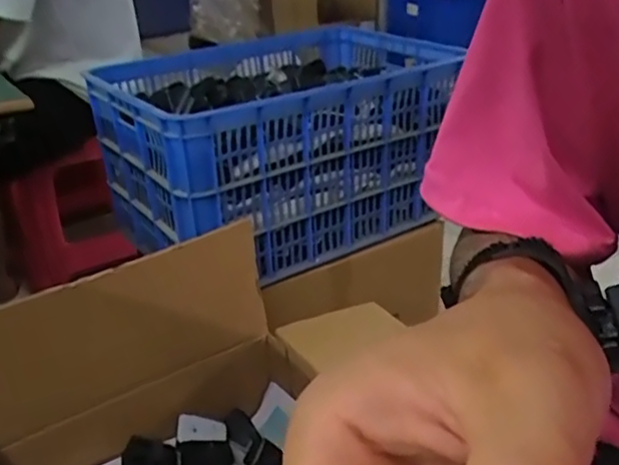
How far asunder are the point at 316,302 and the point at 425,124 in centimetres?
35.4

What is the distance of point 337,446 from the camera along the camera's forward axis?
0.145 meters

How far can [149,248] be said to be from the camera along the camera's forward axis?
1.167 metres

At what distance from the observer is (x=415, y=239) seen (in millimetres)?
1139

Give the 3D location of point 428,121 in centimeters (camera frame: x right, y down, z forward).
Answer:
(20.3, -18.9, 106.9)

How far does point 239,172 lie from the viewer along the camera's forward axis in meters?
0.899

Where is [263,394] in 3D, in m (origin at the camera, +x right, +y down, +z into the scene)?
(-0.066, 0.235, 0.907)

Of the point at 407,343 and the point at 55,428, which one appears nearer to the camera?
the point at 407,343

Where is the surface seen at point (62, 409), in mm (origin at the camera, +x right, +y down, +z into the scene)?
(-298, 213, 754)

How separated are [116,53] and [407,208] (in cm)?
115.5

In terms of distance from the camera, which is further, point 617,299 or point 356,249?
point 356,249

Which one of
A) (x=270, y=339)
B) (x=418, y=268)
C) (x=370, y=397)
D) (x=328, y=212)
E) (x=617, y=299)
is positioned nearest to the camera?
(x=370, y=397)

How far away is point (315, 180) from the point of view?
0.980 meters

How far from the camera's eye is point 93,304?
717 millimetres

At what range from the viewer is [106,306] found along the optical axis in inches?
28.72

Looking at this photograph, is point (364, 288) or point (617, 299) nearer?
point (617, 299)

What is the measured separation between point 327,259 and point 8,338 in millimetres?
517

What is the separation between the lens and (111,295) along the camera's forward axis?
2.386ft

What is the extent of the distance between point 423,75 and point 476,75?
2.262 feet

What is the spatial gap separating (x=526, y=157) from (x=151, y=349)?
579 millimetres

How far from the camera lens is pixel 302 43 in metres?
1.292

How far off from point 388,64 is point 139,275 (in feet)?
2.506

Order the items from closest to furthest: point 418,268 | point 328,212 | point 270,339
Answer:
1. point 270,339
2. point 328,212
3. point 418,268
